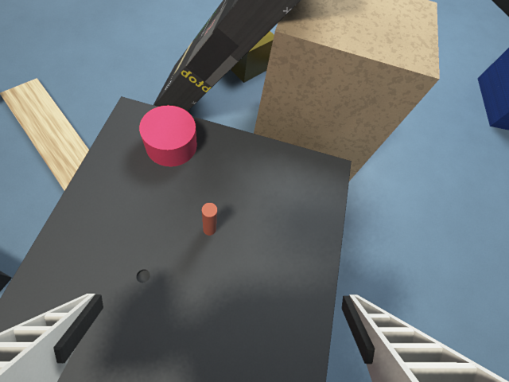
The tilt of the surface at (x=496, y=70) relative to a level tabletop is 90 deg.
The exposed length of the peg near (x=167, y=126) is 1.9 cm.
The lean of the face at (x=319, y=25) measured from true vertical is 90 deg.
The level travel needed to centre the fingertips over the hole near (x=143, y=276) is 4.4 cm.
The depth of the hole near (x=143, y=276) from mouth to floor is 0.3 cm.
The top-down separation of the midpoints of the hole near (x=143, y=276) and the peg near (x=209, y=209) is 4.3 cm.
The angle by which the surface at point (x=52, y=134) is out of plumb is 90 deg.
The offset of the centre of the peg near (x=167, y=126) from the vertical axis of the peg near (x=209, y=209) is 6.2 cm.
